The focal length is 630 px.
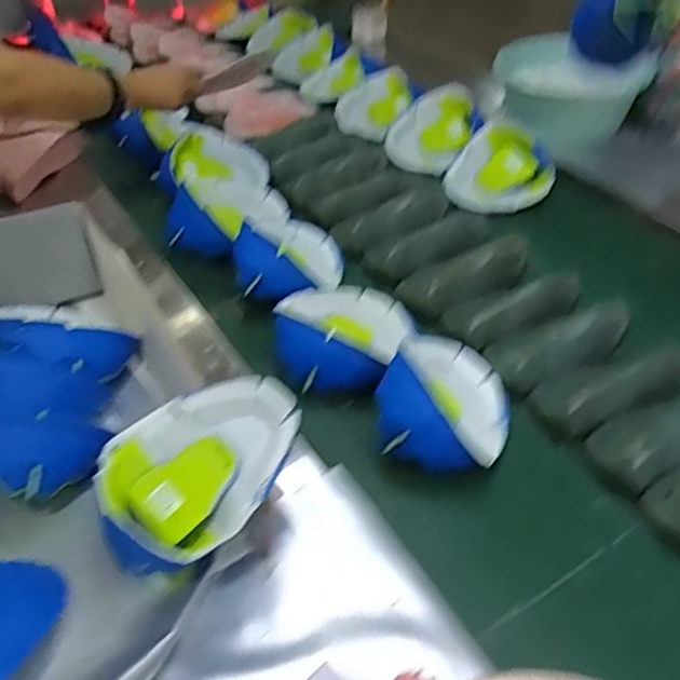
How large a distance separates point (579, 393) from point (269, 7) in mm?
1683

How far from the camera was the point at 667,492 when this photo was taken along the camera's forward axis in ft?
2.289

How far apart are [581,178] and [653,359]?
50.3 centimetres

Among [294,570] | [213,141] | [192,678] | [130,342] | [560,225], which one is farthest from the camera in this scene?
[213,141]

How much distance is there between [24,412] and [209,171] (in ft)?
2.121

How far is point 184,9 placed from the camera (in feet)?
6.579

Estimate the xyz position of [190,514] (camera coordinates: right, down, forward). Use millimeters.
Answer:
(-142, 165, 596)

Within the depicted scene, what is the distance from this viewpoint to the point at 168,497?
609 millimetres

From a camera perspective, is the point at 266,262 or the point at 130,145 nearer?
the point at 266,262

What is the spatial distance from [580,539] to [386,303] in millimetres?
420

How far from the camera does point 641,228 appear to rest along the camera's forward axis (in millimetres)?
1074

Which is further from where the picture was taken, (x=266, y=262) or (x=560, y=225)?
(x=560, y=225)

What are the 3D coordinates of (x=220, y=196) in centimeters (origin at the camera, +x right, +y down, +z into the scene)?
(-20.7, -24.8, 108.9)

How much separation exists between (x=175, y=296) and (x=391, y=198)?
0.405 meters

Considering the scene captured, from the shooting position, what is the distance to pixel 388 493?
27.88 inches

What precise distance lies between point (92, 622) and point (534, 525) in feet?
1.509

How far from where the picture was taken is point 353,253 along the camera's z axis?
1.050 metres

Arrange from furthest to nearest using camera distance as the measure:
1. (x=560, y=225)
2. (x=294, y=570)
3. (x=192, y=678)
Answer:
(x=560, y=225) → (x=294, y=570) → (x=192, y=678)

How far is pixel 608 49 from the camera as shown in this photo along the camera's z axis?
1.107 metres

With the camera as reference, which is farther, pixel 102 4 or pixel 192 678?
pixel 102 4

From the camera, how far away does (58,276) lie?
3.011 feet

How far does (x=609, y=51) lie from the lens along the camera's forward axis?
110.7 centimetres

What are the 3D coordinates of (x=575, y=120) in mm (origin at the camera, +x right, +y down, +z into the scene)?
(526, -490, 1403)
